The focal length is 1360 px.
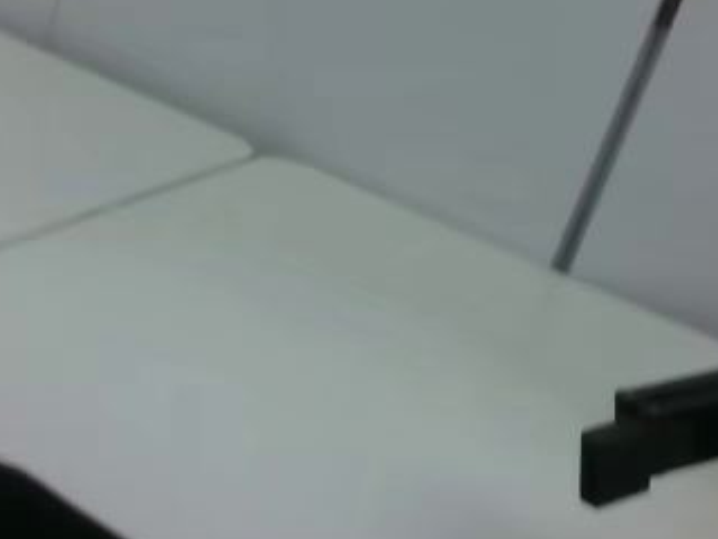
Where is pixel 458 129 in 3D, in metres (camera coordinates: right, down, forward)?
(0.062, -0.087, 0.854)

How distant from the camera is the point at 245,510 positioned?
1.562 feet

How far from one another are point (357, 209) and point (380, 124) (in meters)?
0.067

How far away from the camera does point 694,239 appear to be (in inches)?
32.46

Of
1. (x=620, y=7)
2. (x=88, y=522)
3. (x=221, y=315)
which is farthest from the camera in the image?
(x=620, y=7)

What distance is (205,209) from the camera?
2.446 ft

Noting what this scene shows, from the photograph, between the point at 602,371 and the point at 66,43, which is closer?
the point at 602,371

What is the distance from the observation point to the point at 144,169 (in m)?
0.774

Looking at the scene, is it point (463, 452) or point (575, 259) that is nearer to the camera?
point (463, 452)

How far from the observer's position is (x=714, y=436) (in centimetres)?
41.1

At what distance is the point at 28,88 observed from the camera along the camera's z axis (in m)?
0.839

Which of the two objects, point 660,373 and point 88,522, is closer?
point 88,522

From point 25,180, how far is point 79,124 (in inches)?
4.83

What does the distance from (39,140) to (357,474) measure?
1.085ft

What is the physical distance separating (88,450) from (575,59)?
0.449 metres

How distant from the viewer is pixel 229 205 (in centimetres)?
76.6

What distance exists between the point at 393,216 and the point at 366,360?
0.232 meters

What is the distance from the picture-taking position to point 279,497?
492 mm

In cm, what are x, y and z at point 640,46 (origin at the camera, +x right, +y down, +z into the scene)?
(16.1, -12.9, 80.6)

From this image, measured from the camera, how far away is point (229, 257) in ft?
2.275

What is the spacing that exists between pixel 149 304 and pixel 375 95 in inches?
12.04

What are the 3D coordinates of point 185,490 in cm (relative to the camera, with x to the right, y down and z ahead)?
(-6.0, 7.7, 47.5)

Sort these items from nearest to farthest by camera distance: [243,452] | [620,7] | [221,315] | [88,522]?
[88,522]
[243,452]
[221,315]
[620,7]
